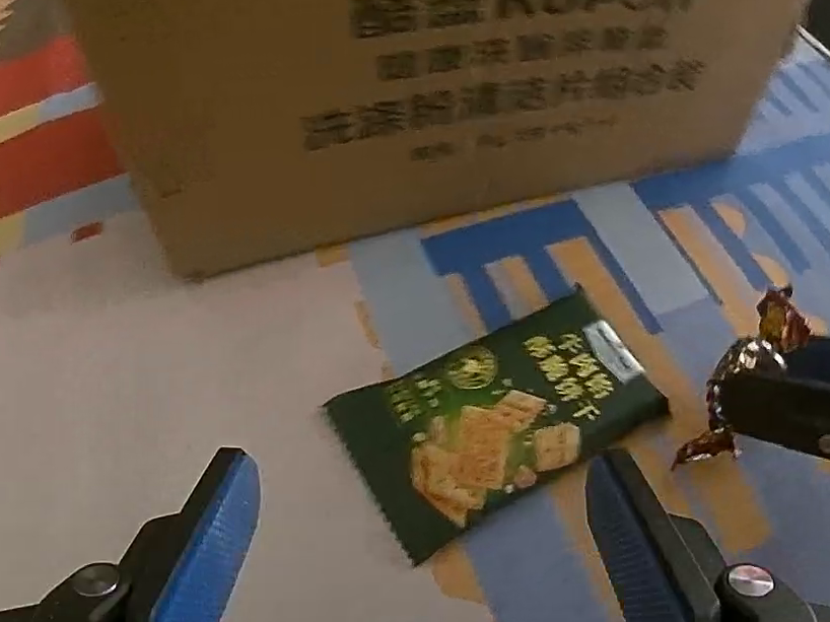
Along its longest axis, the green cracker packet measures 8.4 centimeters.
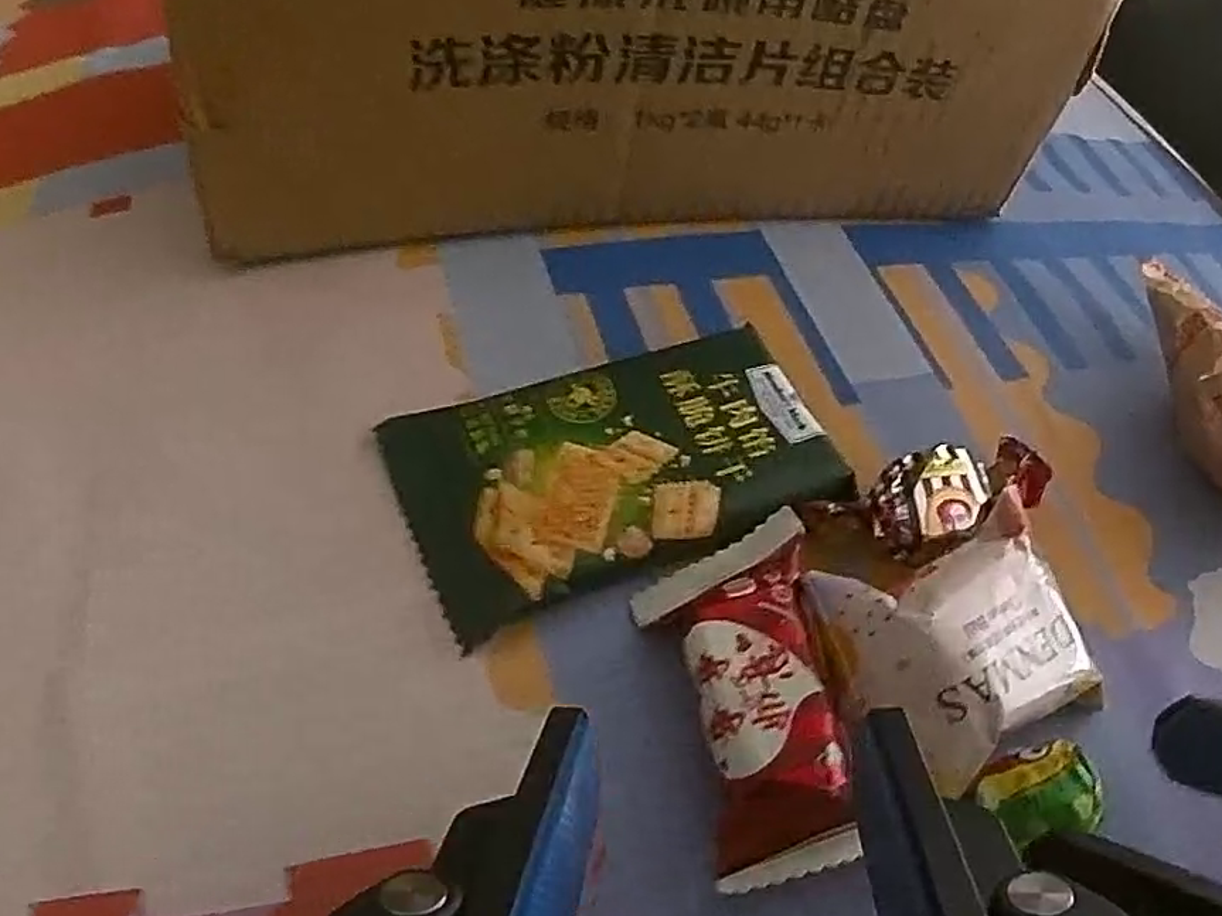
Along its longest axis, the green snack packet seen at <567, 484> measures 8.3 centimeters.
